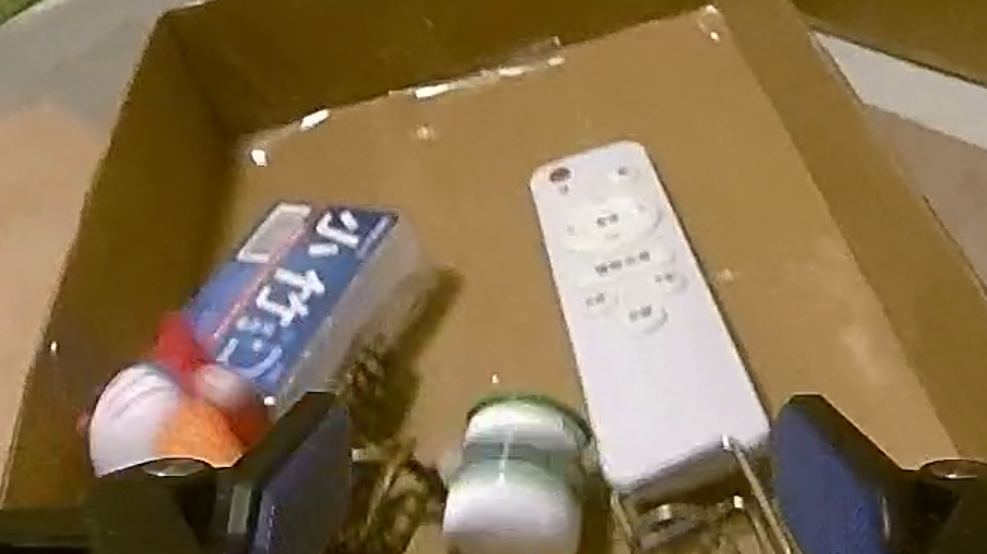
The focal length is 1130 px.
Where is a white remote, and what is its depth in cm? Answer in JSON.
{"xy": [669, 394], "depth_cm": 26.1}
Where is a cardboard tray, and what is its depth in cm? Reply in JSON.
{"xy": [410, 75], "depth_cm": 43.7}
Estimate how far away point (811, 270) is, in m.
0.310
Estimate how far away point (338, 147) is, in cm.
42.0
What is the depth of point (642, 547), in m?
0.247
